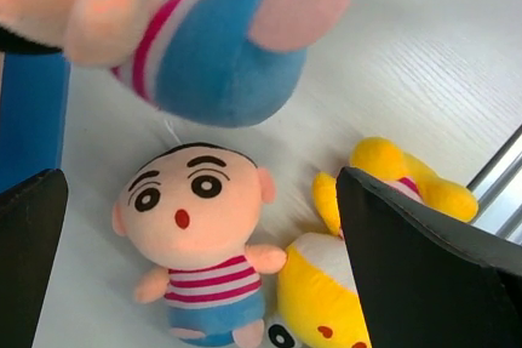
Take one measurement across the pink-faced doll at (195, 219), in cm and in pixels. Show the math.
Physical span ≈ 16.6 cm
Endpoints: (184, 144), (215, 346)
Apparent span = √((215 - 184)² + (346 - 144)²) = 204 px
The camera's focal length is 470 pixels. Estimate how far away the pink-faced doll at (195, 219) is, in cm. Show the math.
Distance from the camera = focal length · physical span / apparent span = 470 · 16.6 / 204 = 38.2 cm
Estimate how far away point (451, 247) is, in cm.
8.3
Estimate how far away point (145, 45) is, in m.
0.143
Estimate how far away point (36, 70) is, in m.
0.467
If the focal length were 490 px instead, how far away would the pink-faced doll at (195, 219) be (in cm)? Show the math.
Distance from the camera = focal length · physical span / apparent span = 490 · 16.6 / 204 = 39.9 cm
